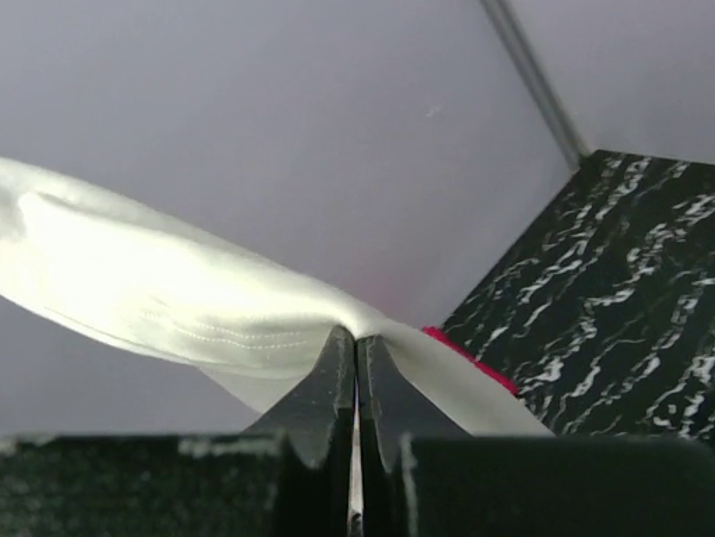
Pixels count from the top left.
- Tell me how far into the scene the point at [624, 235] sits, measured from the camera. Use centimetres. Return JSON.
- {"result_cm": 84.6}
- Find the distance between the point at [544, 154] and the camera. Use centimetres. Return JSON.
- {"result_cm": 102.1}
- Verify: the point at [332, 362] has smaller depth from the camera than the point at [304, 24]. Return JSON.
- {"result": true}
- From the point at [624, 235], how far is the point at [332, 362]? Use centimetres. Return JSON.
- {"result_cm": 84.8}
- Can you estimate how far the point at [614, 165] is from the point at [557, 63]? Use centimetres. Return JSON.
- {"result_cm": 20.8}
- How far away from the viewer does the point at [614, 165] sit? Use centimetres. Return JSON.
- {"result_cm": 95.7}
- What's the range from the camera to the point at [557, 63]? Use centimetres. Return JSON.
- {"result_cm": 90.1}
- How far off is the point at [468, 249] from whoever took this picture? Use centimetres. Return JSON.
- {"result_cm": 100.7}
